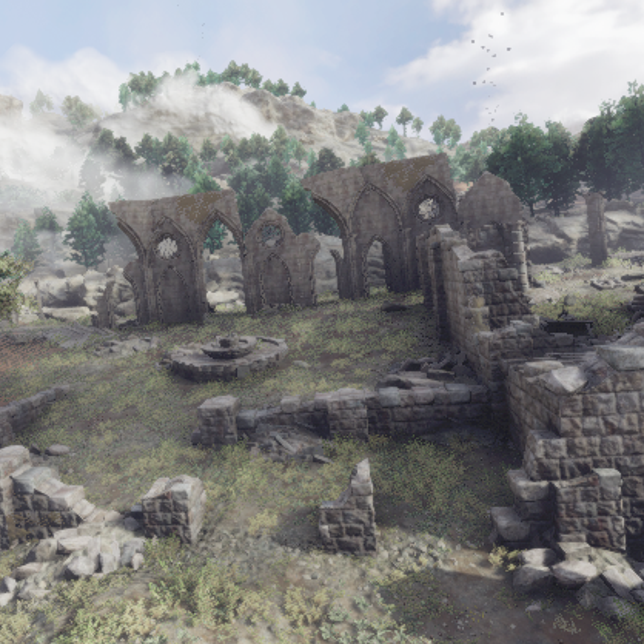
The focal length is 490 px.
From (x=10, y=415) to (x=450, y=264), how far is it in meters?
20.4

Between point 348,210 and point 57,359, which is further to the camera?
point 348,210

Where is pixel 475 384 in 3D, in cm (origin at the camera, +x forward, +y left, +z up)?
(1918, -547, -223)

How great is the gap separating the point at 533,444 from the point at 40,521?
13105mm

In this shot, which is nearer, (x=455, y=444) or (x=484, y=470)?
(x=484, y=470)

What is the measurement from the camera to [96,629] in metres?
8.95

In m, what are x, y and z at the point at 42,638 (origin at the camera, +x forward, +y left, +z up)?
(9.32, 5.49, -6.18)

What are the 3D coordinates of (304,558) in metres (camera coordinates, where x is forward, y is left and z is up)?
(12.31, 0.51, -5.69)

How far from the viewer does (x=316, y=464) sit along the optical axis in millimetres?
16314

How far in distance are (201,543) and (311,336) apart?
16.6 metres

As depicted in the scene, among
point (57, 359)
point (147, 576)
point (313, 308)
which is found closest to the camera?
point (147, 576)

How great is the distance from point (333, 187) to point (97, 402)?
76.2 ft

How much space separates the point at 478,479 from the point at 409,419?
124 inches

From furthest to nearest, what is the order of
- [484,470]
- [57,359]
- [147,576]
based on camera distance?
1. [57,359]
2. [484,470]
3. [147,576]

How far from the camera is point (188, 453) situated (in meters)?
17.2

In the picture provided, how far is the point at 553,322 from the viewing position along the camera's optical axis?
80.3ft

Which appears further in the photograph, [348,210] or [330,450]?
[348,210]

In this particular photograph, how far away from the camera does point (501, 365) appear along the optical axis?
16.4 metres

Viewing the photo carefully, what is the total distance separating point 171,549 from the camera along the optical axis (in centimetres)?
1215

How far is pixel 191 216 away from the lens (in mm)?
36596

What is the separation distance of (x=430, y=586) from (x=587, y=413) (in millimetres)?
5195

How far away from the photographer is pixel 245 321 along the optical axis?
33.1 metres

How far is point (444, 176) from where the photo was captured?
3639cm
